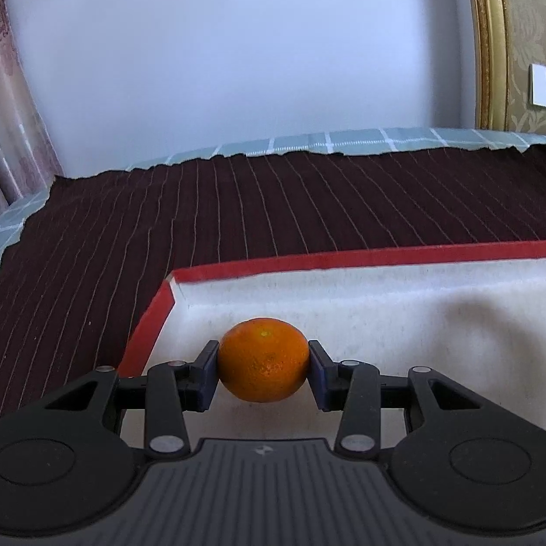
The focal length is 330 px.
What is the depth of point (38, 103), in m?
0.768
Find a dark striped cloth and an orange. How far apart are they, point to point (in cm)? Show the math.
Dark striped cloth: at (69, 293), depth ≈ 28.0 cm
Orange: at (262, 354), depth ≈ 12.7 cm
Difference in the image plane ≈ 19.1 cm
Depth difference = 28.0 - 12.7 = 15.3 cm
Straight-line distance = √(difference in the image plane² + depth difference²) = √(19.1² + 15.3²) = 24.5 cm
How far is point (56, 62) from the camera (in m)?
0.671
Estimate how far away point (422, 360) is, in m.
0.168
